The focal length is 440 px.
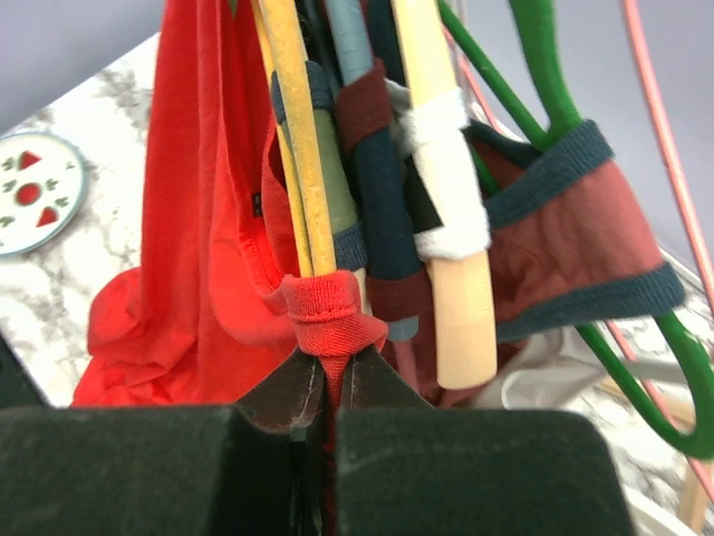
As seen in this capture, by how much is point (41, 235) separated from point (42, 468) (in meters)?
0.735

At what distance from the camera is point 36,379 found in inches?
22.11

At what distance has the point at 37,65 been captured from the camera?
69.8 centimetres

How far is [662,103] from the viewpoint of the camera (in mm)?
474

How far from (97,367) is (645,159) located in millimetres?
729

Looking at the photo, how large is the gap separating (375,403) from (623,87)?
1.852 ft

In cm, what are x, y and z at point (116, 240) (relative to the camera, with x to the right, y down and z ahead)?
(-35.2, -4.3, 62.9)

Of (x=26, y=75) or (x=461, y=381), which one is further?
(x=26, y=75)

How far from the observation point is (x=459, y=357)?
0.170 metres

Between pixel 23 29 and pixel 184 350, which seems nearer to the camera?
pixel 184 350

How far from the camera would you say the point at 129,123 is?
27.57 inches

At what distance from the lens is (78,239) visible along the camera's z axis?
0.630 m

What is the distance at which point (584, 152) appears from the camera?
0.154 meters

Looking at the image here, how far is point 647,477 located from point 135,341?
24.33 inches

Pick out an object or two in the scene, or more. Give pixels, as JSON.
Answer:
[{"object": "hanger", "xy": [297, 134]}]

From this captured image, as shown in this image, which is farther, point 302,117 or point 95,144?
point 95,144

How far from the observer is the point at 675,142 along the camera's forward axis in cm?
49.4

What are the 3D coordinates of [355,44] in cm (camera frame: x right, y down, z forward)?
(-0.2, -7.1, 13.7)
